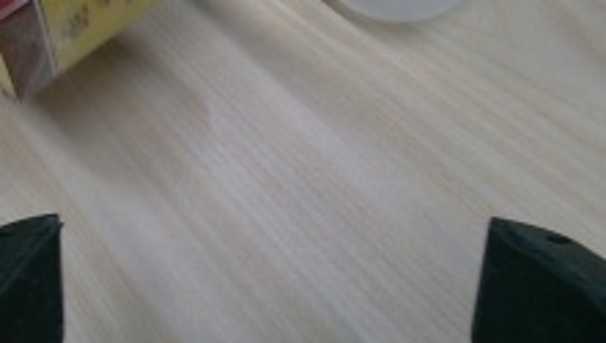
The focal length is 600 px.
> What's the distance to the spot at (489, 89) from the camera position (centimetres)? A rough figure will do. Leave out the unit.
17
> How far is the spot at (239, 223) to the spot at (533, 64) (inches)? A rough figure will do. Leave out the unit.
4
